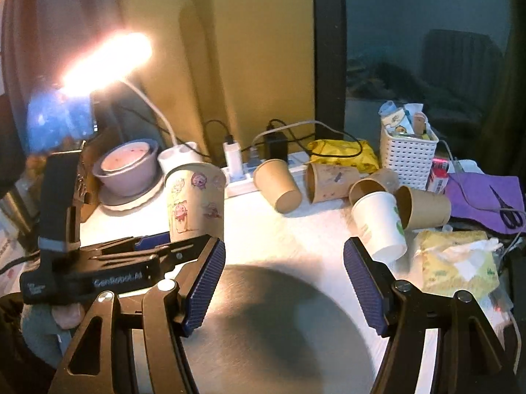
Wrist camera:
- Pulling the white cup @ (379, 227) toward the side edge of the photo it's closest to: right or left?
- right
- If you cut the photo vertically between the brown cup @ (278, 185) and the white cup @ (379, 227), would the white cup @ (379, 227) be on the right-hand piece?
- yes
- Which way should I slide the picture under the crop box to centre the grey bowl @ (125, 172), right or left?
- right
